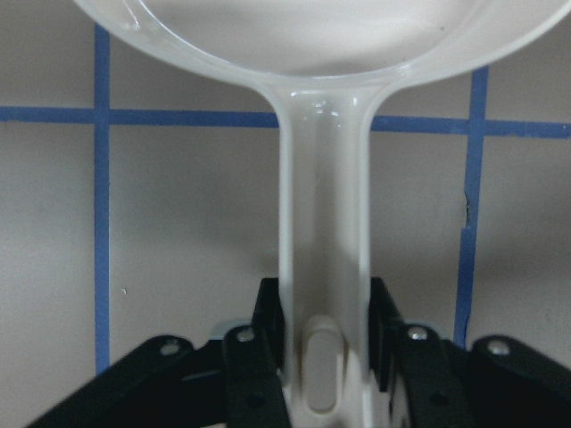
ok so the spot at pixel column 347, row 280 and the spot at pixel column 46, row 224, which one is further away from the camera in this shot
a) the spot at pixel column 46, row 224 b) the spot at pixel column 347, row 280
a
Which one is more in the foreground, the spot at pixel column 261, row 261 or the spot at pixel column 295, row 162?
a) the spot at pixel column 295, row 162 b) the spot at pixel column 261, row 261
a
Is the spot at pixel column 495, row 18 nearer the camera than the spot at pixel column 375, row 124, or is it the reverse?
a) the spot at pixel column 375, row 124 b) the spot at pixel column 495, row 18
b
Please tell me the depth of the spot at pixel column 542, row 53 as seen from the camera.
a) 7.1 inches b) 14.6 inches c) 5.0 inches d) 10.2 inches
d
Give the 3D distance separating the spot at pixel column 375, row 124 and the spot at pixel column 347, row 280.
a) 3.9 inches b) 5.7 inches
b
